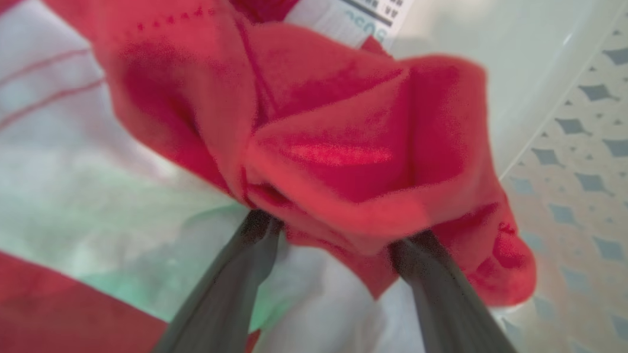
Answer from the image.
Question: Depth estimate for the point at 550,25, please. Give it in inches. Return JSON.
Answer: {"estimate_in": 4.0}

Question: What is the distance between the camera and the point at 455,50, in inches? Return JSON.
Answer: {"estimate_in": 4.2}

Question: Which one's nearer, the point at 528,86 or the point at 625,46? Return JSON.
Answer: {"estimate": "point at 625,46"}

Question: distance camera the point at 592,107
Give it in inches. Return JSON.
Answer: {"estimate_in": 3.6}

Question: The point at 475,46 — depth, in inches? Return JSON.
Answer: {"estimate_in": 4.2}

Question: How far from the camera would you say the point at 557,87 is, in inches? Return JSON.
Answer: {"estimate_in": 4.1}

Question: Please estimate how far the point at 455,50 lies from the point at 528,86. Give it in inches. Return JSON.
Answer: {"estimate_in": 1.4}

